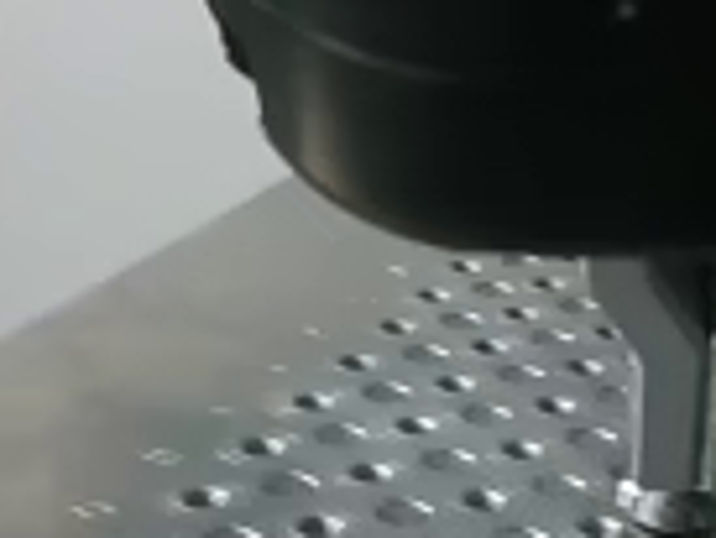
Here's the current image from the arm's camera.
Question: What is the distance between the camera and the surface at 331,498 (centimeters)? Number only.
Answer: 25.7

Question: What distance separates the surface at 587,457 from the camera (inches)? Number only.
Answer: 10.8

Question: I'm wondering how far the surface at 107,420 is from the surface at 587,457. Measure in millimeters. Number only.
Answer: 83

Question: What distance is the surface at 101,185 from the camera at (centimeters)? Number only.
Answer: 142.6

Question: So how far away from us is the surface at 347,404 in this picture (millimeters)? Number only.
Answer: 290

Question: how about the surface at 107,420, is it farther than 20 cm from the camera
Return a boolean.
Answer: true

